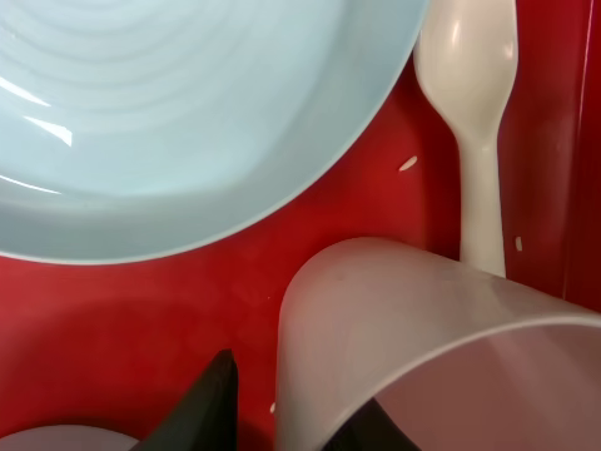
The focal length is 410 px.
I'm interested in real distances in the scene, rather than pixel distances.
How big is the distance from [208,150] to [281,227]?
3.4 cm

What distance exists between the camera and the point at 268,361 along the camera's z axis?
144 millimetres

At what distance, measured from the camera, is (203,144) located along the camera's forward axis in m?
0.12

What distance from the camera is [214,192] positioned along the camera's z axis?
0.402 ft

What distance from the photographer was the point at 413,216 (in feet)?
0.46

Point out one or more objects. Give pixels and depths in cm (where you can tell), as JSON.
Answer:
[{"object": "white spoon", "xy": [470, 113], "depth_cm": 12.4}, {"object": "small white-pink cup", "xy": [470, 363], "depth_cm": 12.2}, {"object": "pink cup", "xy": [407, 327]}]

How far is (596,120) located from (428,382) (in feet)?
0.34

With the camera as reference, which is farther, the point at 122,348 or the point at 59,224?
the point at 122,348

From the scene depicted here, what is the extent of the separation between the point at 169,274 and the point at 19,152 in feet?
0.19

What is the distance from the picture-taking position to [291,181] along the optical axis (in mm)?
113

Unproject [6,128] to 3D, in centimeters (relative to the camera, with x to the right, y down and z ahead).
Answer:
(-8.6, -2.8, 11.4)

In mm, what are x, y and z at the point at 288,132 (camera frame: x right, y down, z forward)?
(-4, -28, 122)

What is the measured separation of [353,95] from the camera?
0.11m

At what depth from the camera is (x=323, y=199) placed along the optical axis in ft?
0.44

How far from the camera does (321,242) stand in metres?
0.14

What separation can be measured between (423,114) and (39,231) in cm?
12.2

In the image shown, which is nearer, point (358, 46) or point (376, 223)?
point (358, 46)
